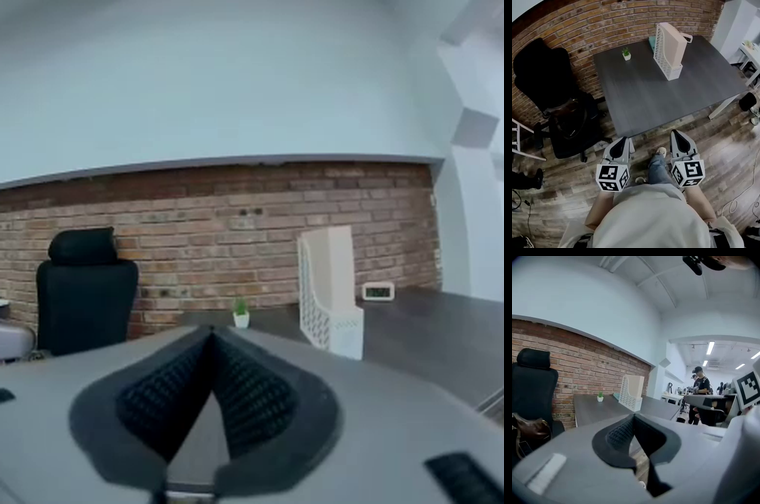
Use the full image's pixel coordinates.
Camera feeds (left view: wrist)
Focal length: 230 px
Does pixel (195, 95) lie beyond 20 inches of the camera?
Yes
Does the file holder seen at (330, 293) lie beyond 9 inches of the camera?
Yes
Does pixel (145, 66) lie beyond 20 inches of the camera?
Yes
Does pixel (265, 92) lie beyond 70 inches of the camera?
No
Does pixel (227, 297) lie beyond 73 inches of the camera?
No
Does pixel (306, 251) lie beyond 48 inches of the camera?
No
